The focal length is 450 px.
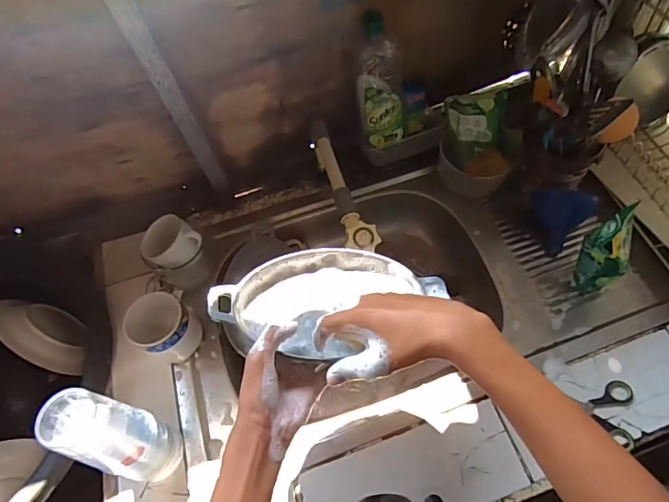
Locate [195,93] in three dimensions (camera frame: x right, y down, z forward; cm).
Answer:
(-21.1, -24.2, 69.4)

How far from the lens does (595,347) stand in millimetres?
664

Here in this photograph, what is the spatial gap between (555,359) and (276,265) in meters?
0.450

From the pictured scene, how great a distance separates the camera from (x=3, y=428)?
694mm

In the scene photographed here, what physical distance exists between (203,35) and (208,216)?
35.1 centimetres

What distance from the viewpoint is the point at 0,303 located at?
758 mm

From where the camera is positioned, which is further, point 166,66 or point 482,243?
point 482,243

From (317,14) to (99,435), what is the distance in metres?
0.604

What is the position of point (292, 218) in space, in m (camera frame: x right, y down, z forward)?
(-0.079, -0.063, 0.864)

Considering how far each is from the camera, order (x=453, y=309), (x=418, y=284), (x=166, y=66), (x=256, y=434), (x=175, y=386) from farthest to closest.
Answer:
(x=175, y=386) > (x=166, y=66) > (x=418, y=284) > (x=256, y=434) > (x=453, y=309)

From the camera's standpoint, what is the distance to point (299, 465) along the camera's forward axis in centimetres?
63.4

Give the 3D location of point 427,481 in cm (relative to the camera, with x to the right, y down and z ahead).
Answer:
(12.8, 31.5, 61.4)

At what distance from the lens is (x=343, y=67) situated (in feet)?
2.409

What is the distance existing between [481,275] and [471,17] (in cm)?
45.0

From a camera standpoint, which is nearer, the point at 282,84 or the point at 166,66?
the point at 166,66

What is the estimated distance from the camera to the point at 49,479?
61.1 centimetres

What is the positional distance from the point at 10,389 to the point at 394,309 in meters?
0.645

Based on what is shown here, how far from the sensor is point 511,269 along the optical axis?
75.2 centimetres

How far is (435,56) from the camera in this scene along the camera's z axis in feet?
2.645

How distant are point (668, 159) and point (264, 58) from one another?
2.403 feet

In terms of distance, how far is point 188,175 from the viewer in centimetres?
85.9

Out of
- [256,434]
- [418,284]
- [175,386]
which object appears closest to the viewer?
[256,434]

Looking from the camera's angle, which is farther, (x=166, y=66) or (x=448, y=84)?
(x=448, y=84)
